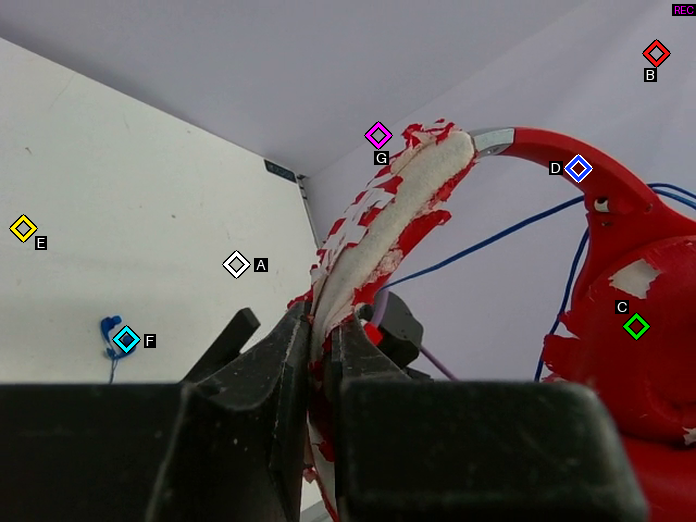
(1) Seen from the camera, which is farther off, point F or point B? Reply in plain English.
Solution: point B
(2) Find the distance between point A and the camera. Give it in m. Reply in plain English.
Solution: Around 0.75 metres.
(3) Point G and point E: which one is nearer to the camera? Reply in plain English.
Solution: Point E, it seems.
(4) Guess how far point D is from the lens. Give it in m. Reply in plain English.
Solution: It's 0.15 metres away.
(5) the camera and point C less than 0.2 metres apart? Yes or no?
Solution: yes
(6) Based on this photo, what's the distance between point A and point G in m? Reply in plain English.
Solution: They're about 0.49 metres apart.
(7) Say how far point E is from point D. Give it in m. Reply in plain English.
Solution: Best guess: 0.56 metres.
